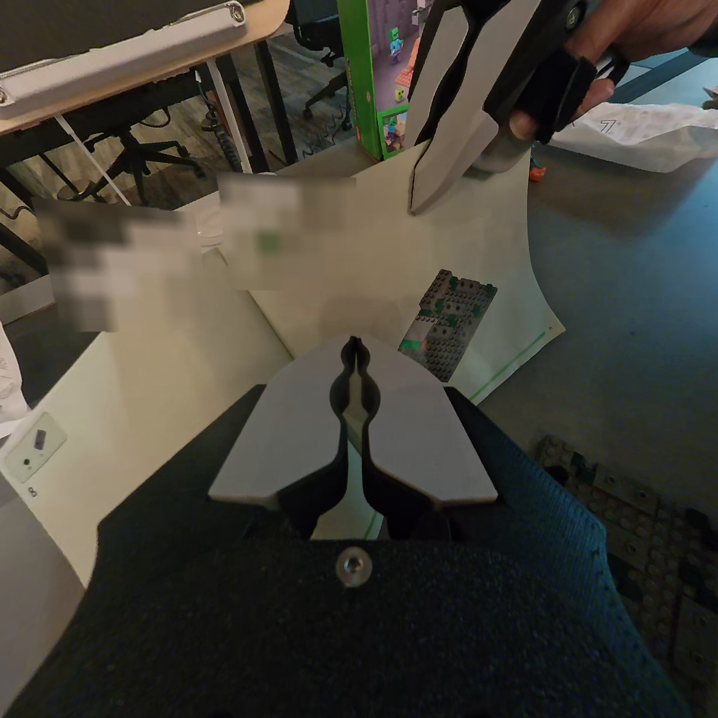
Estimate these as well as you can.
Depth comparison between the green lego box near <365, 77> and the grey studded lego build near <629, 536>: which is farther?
The green lego box.
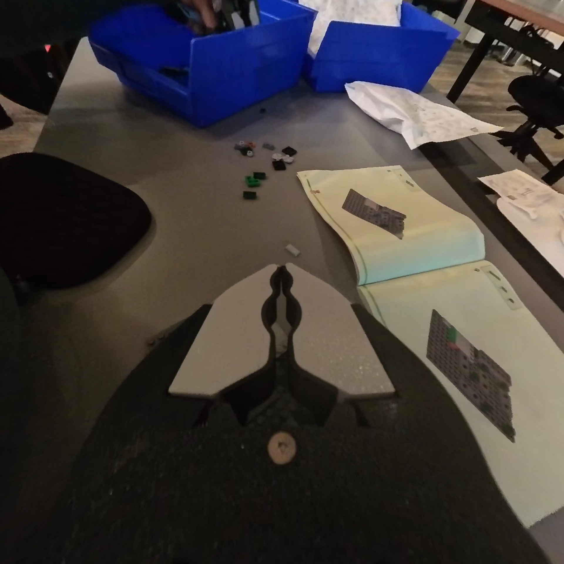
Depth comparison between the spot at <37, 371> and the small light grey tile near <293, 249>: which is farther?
The small light grey tile near <293, 249>.
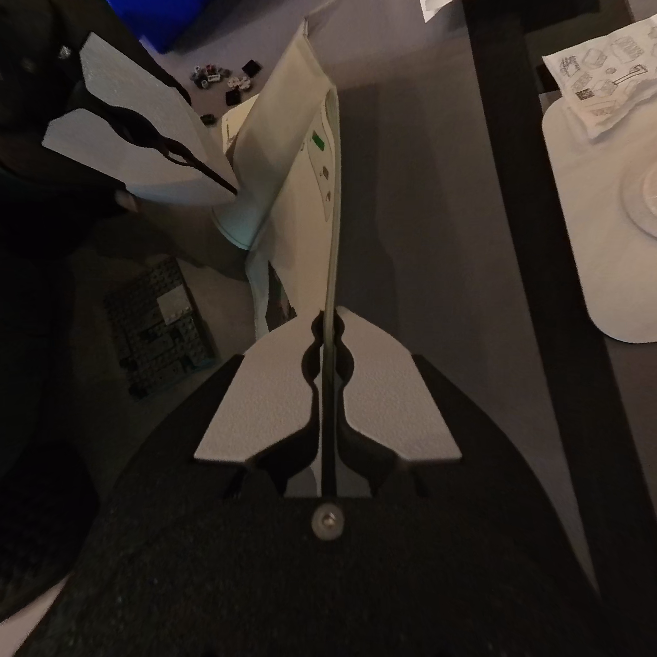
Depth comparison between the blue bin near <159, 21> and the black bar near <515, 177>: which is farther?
The blue bin.
